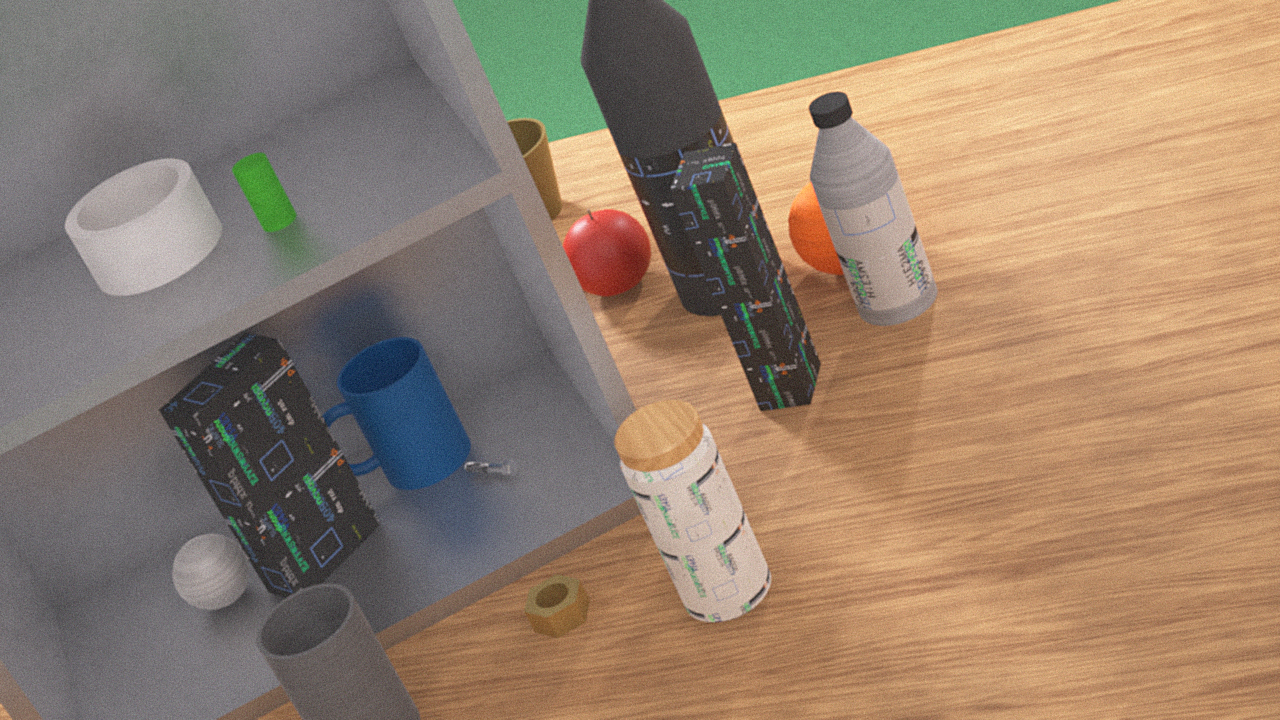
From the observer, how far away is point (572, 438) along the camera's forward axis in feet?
5.454

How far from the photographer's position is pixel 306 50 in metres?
1.596

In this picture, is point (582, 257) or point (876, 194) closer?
point (876, 194)

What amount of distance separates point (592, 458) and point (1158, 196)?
0.480 metres

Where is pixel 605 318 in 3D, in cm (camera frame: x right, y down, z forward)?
(-2.9, -3.5, 181.7)

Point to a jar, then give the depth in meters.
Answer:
(692, 511), 1.397 meters

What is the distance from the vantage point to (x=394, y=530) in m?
1.648

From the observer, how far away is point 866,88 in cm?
197.5

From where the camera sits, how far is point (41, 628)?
5.378 ft

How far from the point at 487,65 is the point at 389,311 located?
2.758 metres

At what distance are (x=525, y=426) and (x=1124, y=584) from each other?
52.9 cm

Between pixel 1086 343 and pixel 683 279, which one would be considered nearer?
pixel 1086 343

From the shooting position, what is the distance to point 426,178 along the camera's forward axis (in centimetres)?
146.0

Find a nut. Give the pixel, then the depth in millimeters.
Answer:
(557,606), 1499 millimeters

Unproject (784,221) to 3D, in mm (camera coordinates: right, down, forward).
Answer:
(122, -117, 1840)

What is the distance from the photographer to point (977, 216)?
1742 mm

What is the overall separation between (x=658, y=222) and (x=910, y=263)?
20.9 centimetres

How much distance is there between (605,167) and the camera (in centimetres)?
203.0

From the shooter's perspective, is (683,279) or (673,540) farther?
(683,279)
